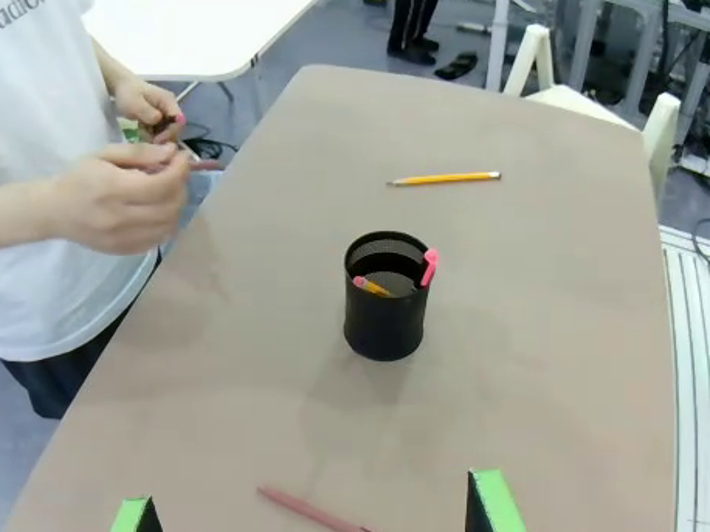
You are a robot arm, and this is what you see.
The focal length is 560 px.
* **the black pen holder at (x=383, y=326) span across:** 0.073 m
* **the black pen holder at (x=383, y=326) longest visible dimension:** 0.125 m
